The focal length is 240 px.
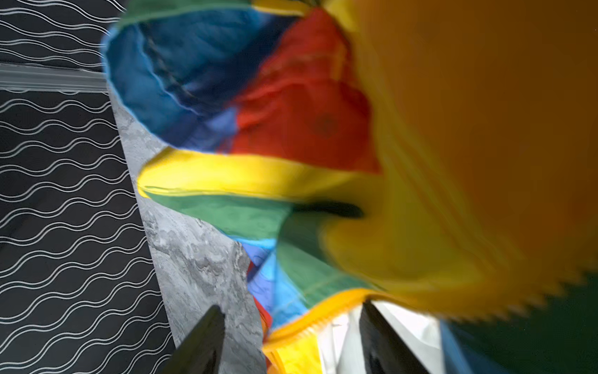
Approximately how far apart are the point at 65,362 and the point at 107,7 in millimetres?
637

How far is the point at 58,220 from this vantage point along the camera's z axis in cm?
48.6

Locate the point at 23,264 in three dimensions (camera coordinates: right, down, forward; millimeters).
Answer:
(-533, 141, 444)

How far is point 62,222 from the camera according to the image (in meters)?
0.490

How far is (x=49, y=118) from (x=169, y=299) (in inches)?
17.75

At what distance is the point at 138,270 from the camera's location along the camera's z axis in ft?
1.903

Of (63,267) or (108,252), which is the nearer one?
(63,267)

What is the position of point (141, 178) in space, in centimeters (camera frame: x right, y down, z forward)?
(-9.4, -0.5, 13.9)

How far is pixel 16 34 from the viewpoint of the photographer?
382 millimetres

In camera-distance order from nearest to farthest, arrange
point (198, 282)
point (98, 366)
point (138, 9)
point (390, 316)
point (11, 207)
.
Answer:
point (138, 9) → point (390, 316) → point (198, 282) → point (11, 207) → point (98, 366)

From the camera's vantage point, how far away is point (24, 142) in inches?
18.23

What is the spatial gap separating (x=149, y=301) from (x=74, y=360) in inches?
6.10

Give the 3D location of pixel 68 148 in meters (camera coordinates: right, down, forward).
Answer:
(-0.512, -0.081, 0.510)

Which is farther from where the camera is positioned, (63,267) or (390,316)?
(63,267)

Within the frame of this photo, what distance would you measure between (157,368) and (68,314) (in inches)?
9.53

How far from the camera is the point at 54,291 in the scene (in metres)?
0.471

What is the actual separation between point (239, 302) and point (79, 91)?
1.966 ft

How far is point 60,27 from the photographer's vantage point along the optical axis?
391mm

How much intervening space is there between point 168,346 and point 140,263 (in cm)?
21.7

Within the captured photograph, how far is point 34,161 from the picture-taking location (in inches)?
18.55

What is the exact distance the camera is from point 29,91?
476mm

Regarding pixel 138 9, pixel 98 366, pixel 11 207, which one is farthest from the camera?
pixel 98 366
